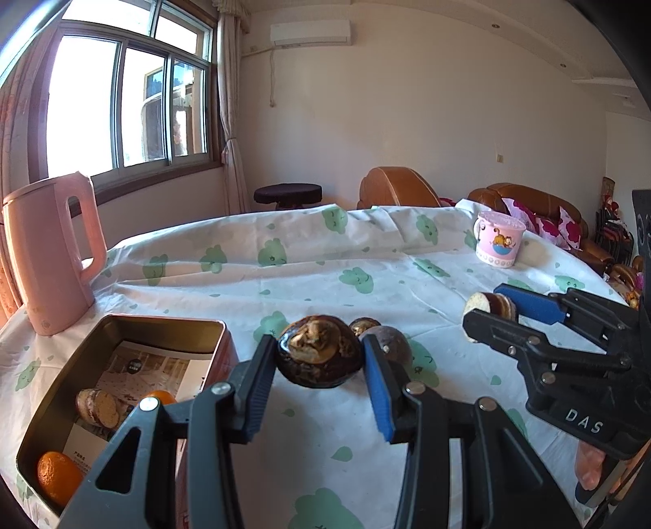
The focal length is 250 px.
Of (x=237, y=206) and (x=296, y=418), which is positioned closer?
(x=296, y=418)

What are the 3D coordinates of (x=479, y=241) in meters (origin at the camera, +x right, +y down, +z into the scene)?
(0.302, -0.069, 0.391)

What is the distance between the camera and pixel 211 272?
324 millimetres

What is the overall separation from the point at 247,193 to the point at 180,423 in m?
2.588

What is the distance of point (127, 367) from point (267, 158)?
8.040ft

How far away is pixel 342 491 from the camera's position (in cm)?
10.8

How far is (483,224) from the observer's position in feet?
1.212

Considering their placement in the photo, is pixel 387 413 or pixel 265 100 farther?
pixel 265 100

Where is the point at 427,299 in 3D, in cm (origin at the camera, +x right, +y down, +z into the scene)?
(13.2, 2.5, 28.3)

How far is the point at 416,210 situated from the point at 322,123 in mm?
2117

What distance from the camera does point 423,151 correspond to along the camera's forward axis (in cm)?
208.5

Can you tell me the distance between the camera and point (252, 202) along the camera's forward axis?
7.689ft

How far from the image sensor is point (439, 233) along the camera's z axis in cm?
42.4

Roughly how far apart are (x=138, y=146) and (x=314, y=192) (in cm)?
139.4

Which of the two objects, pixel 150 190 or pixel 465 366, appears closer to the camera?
pixel 465 366

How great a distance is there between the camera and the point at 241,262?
35.9 cm

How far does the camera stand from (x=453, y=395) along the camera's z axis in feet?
0.539
